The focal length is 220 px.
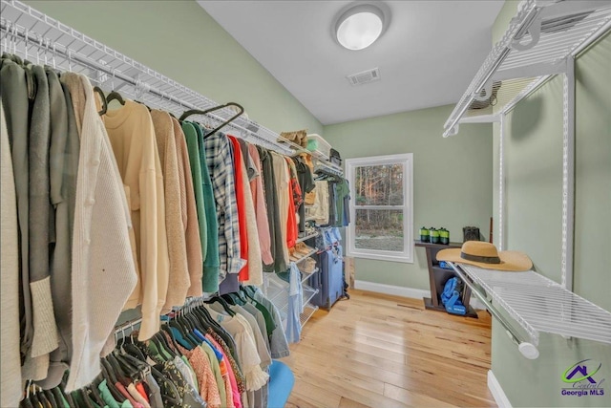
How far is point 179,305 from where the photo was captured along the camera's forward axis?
69cm

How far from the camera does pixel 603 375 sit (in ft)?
2.41

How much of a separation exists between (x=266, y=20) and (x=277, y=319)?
83.1 inches

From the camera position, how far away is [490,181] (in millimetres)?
2760

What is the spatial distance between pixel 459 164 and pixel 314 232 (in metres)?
2.22

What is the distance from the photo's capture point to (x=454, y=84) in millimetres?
2484

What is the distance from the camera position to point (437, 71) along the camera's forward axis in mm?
2242

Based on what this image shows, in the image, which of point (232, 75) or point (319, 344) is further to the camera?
point (319, 344)

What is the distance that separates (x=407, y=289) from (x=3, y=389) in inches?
139

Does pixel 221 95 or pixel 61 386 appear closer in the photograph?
pixel 61 386

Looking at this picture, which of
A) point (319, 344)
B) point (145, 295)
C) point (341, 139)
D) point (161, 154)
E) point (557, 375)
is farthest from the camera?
point (341, 139)

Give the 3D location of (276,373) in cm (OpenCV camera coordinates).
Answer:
(-22, 130, 167)

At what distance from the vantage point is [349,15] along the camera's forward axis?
5.06 ft

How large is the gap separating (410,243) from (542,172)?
2.31m

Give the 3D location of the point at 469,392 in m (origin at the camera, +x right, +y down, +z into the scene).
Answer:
(1.17, 1.34, 1.55)

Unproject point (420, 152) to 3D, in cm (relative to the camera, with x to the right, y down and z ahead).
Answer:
(167, -75, 315)

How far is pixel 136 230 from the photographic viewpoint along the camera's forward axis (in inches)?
26.0

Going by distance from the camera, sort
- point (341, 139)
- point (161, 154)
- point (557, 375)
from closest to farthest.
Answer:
point (161, 154) < point (557, 375) < point (341, 139)

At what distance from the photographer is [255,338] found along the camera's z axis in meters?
1.19

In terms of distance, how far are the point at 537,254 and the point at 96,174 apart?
1769 mm

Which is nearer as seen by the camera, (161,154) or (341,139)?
(161,154)

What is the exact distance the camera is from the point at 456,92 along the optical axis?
265cm

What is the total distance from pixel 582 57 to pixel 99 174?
1664 millimetres
